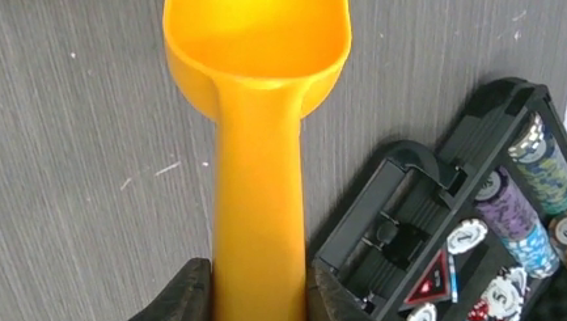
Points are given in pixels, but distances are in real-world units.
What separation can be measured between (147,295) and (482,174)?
265mm

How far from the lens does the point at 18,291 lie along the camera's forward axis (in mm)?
303

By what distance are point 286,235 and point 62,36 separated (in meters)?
0.192

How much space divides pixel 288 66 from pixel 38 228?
7.68 inches

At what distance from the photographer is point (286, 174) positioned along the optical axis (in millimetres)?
141

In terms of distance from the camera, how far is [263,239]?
5.13 inches

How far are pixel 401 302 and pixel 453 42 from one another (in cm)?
20.5

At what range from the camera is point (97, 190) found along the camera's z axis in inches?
12.24

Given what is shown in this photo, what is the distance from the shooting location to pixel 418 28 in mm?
418

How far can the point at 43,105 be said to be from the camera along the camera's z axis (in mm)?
278

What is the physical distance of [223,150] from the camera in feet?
0.480

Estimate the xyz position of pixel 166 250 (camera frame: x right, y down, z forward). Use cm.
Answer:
(-7.4, 5.7, 35.3)

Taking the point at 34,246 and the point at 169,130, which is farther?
the point at 169,130

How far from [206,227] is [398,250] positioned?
0.158 m

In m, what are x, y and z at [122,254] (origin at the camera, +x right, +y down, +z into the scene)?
(-0.097, 0.057, 0.335)

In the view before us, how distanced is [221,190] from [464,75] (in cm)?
37.4

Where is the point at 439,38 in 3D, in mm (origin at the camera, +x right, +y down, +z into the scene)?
(117, -90, 435)

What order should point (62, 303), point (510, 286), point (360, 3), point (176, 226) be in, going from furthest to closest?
point (510, 286)
point (360, 3)
point (176, 226)
point (62, 303)

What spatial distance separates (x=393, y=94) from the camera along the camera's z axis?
0.427 m

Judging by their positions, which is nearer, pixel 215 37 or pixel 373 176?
pixel 215 37

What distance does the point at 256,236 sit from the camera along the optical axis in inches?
5.14

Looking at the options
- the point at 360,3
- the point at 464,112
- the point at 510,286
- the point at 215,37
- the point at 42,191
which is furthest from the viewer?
the point at 510,286

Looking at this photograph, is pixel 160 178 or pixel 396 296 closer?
pixel 160 178
